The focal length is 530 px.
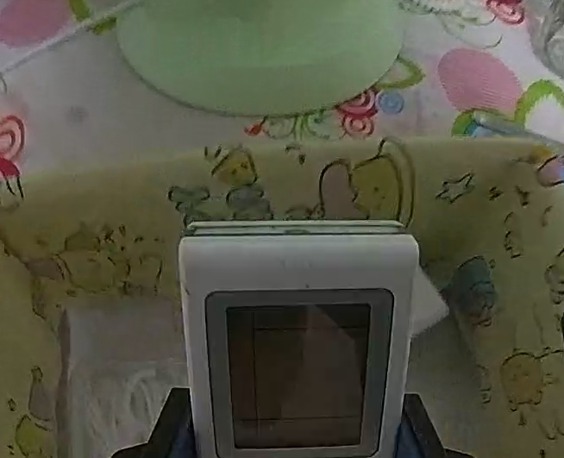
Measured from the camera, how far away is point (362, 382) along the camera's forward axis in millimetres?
100

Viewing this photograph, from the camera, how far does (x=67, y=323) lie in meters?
0.202

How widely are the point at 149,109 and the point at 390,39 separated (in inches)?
5.82

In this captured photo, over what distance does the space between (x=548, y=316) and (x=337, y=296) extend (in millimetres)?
100

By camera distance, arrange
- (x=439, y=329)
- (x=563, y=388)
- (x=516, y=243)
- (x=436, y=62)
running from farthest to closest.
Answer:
(x=436, y=62), (x=439, y=329), (x=516, y=243), (x=563, y=388)

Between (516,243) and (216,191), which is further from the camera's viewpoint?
(516,243)

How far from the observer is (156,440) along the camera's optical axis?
0.313ft

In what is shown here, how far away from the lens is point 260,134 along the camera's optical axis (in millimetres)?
271

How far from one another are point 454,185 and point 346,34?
15.8 cm

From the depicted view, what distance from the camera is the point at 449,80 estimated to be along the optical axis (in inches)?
11.84

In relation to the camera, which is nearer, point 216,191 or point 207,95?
point 216,191

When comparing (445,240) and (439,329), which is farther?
(439,329)

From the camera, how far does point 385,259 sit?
94 mm

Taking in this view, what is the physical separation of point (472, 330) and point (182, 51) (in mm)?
207

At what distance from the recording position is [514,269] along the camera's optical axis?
0.175 metres

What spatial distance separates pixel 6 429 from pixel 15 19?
280mm

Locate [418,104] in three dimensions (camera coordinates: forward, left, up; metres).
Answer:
(0.289, -0.077, 0.071)

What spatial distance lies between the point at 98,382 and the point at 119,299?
34mm

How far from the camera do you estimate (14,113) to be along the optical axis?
0.886ft

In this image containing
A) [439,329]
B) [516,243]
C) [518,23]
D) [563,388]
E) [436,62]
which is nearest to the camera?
[563,388]

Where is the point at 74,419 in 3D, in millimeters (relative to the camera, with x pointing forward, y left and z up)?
(185, 81, -73)

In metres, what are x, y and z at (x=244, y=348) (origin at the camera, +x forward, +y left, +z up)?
(0.098, 0.007, -0.022)

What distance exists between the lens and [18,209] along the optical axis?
0.461ft
